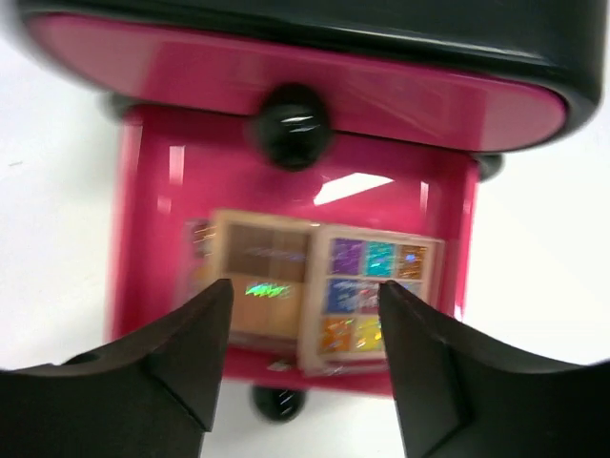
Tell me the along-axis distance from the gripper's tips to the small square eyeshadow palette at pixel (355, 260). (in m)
0.031m
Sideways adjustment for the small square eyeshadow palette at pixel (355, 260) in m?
right by 0.025m
